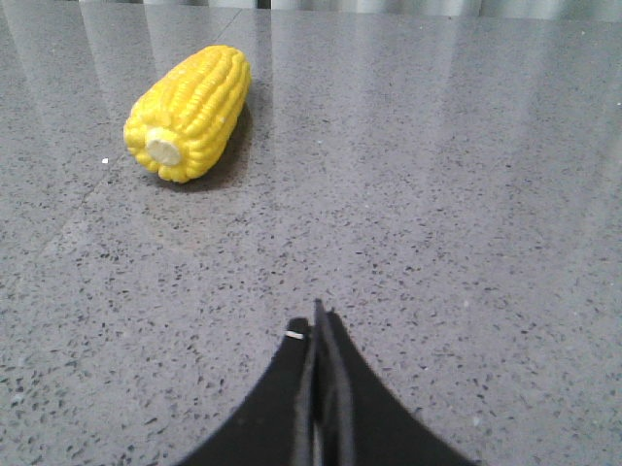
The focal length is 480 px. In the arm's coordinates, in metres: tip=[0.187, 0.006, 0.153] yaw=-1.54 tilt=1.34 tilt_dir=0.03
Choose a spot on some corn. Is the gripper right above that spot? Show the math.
Corn: pixel (180, 125)
Going straight down, the gripper lands at: (322, 460)
Error right in the picture ≈ -0.068 m
Error up in the picture ≈ 0.149 m
Picture right, in the arm's axes = (cos(yaw), sin(yaw)) = (cos(-1.54), sin(-1.54)) = (0.031, -1.000)
Picture up, in the arm's axes = (-sin(yaw), cos(yaw)) = (1.000, 0.031)
Move = error right * picture right + error up * picture up = -0.068 * (0.031, -1.000) + 0.149 * (1.000, 0.031) = (0.147, 0.073) m
Target = tip + move = (0.187, 0.006) + (0.147, 0.073) = (0.334, 0.079) m
Length of the move = sqrt(0.147^2 + 0.073^2) = 0.164 m
Lined up (within 0.02 m)? 0.164 >= 0.02, so no
